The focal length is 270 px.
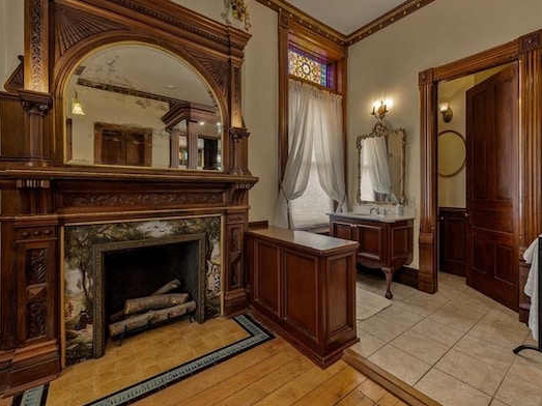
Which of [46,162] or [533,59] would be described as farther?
[533,59]

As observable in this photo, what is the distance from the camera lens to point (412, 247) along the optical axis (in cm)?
328

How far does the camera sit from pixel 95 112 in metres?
2.17

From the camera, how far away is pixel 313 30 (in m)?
3.65

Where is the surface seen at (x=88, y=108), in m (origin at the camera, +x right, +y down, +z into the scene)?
(-1.39, -0.73, 2.14)

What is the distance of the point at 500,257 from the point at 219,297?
301 cm

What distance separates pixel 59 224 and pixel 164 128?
1.08 metres

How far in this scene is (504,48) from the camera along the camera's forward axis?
8.07ft

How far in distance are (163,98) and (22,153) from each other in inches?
42.4

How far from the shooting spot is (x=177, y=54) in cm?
248

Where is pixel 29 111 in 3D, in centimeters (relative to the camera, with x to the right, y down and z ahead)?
(-159, -61, 187)

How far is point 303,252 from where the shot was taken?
2.08 metres

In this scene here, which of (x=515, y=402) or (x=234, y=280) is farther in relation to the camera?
(x=234, y=280)

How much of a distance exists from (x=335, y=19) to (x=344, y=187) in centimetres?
238

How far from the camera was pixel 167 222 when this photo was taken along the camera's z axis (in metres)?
2.45

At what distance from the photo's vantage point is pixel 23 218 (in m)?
1.84

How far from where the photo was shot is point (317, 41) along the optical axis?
374 cm

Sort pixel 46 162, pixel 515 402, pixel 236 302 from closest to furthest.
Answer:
pixel 515 402 < pixel 46 162 < pixel 236 302

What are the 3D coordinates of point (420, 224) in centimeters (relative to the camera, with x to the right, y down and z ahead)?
(184, 26, 319)

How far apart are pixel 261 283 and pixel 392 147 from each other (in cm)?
244

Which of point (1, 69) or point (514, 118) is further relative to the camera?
point (514, 118)

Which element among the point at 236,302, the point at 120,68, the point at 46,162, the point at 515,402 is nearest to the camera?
the point at 515,402

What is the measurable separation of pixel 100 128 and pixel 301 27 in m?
2.83
